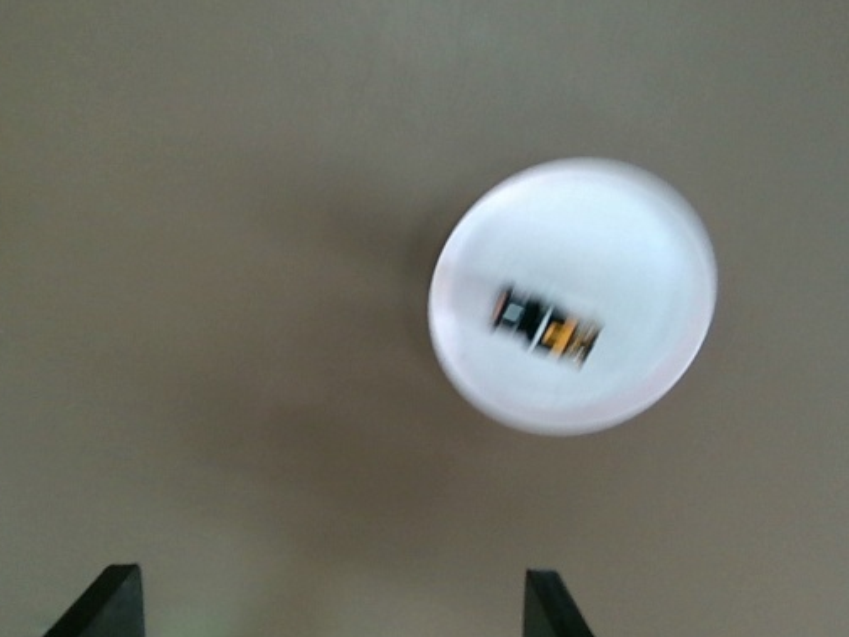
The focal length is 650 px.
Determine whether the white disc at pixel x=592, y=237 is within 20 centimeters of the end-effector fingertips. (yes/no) No.
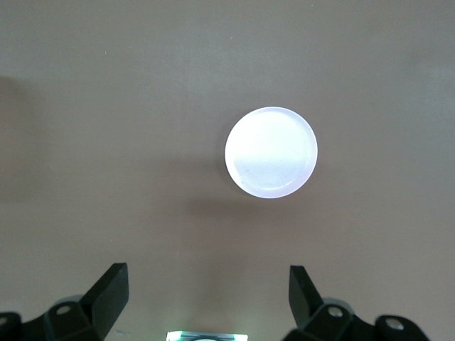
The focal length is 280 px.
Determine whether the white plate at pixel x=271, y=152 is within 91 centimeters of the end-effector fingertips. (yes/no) Yes.
